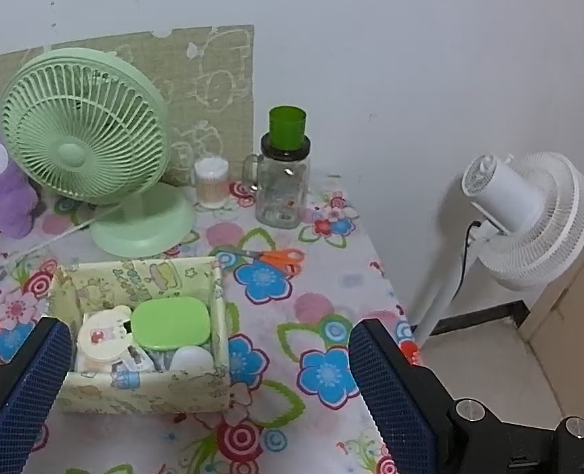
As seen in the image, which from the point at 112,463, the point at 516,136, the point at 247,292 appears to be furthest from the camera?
the point at 516,136

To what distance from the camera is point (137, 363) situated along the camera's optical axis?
40.6cm

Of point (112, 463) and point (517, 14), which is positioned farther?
point (517, 14)

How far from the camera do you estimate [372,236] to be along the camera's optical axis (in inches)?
37.05

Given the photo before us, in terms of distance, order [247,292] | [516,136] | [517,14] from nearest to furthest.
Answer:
[247,292] → [517,14] → [516,136]

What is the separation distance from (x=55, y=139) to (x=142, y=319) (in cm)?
22.9

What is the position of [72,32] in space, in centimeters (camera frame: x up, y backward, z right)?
(30.4, -50.0, -31.4)

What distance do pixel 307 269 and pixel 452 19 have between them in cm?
50.2

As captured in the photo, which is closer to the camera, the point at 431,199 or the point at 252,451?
the point at 252,451

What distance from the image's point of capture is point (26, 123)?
0.379 m

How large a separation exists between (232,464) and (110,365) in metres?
0.176

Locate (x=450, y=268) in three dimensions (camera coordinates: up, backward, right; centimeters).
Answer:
(-9.0, -111.0, 44.6)

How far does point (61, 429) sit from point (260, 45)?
0.597 meters

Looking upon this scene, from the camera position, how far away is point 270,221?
0.655m

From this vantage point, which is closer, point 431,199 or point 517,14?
point 517,14

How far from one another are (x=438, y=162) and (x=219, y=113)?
18.57 inches

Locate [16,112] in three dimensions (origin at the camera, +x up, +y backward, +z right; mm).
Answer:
(138, -374, -301)

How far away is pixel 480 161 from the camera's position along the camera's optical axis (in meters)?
0.736

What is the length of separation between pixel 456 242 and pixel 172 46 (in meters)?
0.833

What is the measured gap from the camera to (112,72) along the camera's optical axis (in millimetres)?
371

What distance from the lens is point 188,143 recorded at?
68.1 cm

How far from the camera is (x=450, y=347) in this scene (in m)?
1.381

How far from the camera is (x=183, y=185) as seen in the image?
733 mm
